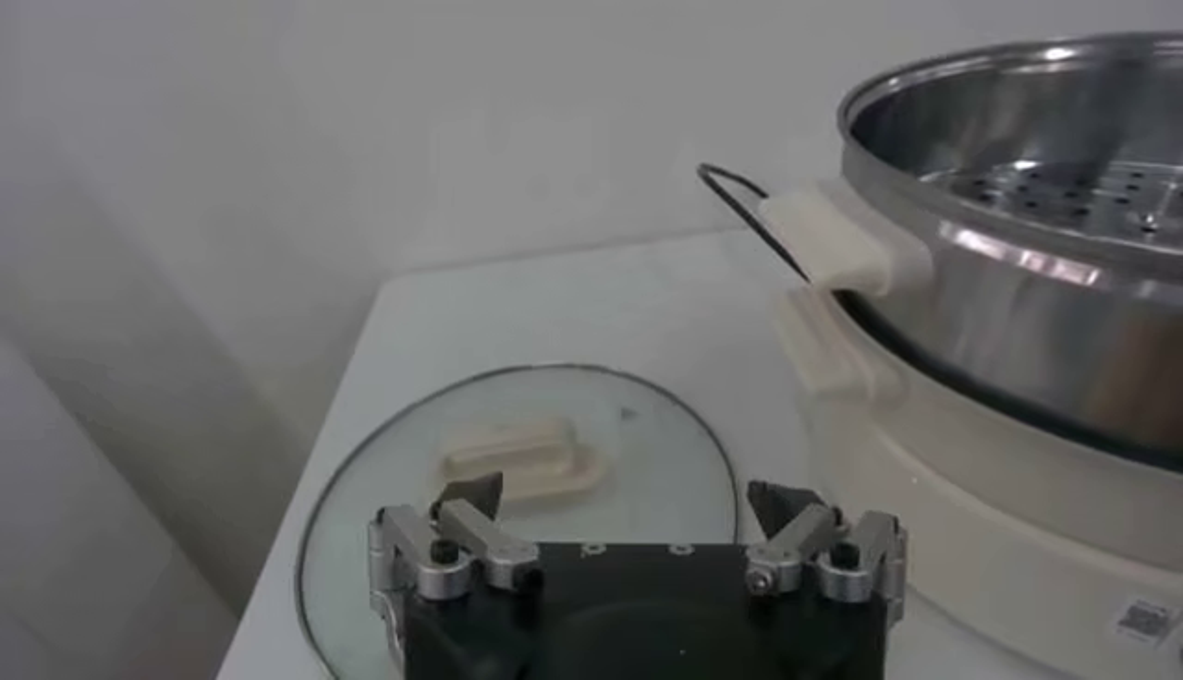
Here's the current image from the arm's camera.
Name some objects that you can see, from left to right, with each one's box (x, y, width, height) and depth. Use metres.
glass pot lid: [296, 366, 443, 314], 0.397 m
white electric cooker: [762, 181, 421, 497], 0.239 m
stainless steel steamer pot: [837, 33, 346, 436], 0.361 m

